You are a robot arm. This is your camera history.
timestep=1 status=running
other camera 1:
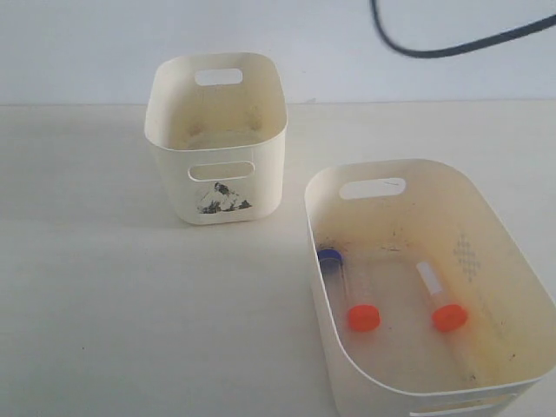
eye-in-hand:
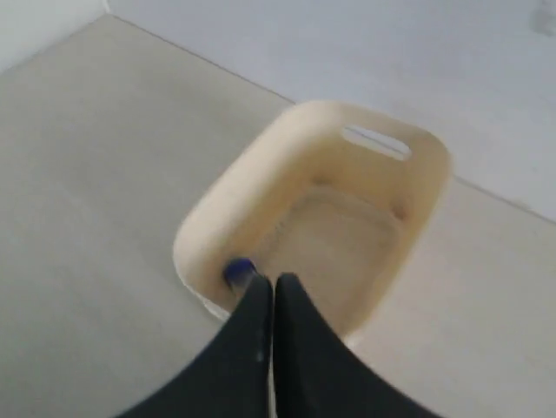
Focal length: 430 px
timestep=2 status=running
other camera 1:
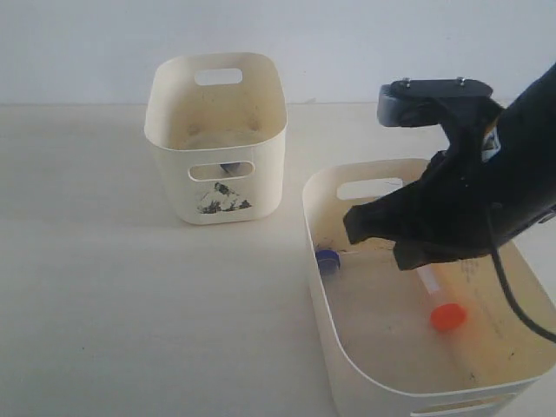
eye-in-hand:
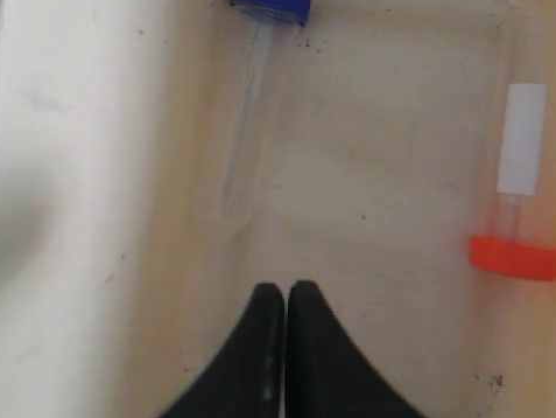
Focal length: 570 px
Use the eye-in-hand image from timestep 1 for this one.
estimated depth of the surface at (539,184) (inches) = 18.5
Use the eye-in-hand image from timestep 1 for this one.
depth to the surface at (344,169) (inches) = 20.2
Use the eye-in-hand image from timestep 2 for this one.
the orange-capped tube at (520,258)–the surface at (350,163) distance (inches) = 3.1
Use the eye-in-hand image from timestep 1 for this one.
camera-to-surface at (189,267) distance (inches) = 14.3
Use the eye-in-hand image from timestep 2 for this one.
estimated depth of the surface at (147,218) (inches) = 8.9
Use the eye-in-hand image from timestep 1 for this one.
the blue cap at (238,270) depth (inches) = 17.9
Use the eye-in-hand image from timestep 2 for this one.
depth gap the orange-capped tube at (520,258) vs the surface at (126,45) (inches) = 1.6
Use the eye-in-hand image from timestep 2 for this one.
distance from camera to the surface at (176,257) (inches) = 10.3
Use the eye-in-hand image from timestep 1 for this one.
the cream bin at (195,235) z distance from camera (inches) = 14.4
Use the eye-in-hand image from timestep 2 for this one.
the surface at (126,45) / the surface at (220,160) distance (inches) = 3.4
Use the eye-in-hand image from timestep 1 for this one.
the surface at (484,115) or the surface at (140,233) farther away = surface at (140,233)
